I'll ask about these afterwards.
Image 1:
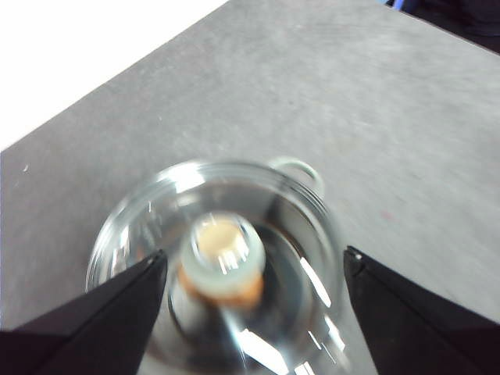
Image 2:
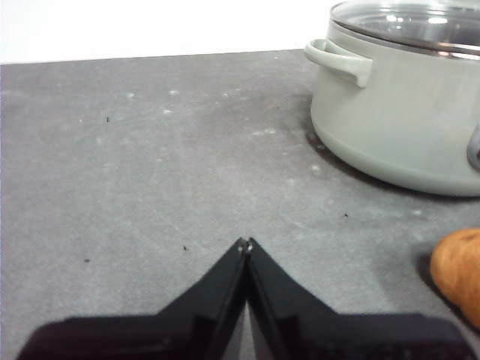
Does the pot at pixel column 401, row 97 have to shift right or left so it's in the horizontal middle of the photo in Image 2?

left

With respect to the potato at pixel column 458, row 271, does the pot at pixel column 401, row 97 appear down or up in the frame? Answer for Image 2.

up

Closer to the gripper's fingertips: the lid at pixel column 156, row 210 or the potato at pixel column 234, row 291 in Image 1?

the potato

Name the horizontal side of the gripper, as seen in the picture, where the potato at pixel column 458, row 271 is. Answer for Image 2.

right

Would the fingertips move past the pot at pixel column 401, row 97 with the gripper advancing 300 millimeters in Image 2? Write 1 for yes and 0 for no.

1

